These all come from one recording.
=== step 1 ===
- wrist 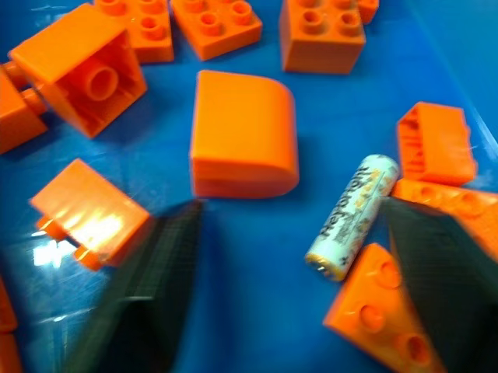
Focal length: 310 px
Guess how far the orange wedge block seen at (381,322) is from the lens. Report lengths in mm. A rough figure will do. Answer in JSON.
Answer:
{"answer_mm": 91}
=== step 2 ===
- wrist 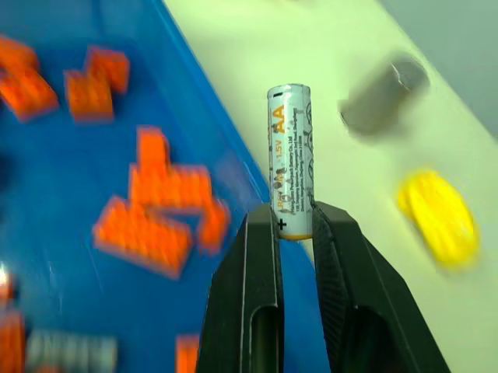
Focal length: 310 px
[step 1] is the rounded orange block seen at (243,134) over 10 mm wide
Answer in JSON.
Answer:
{"answer": true}
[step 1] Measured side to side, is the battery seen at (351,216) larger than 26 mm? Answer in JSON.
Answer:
{"answer": false}
